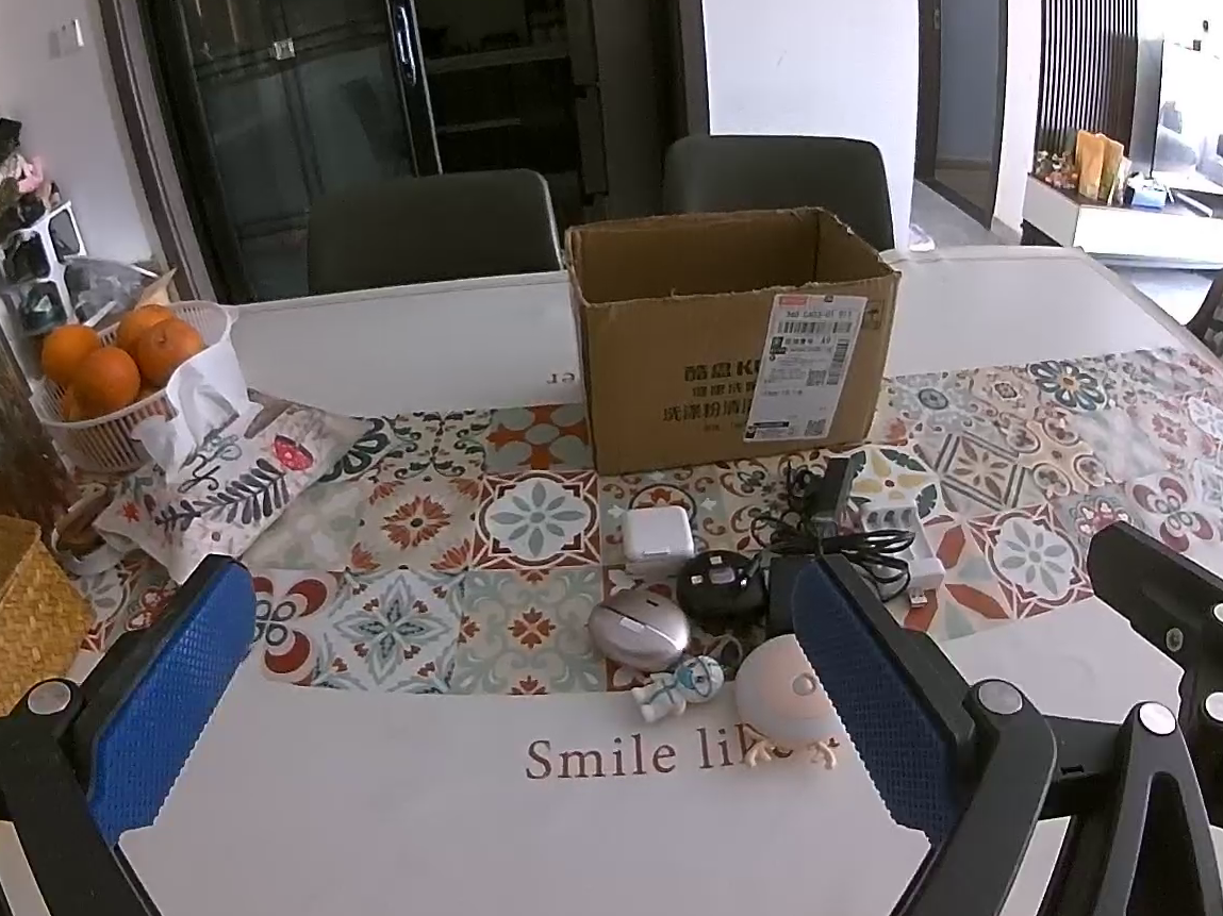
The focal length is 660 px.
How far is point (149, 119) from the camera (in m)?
1.562
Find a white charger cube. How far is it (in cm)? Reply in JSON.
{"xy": [658, 533], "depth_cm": 41.8}
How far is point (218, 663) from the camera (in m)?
0.093
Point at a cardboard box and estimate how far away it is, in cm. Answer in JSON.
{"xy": [741, 394], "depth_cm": 46.2}
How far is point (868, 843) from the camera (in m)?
0.240
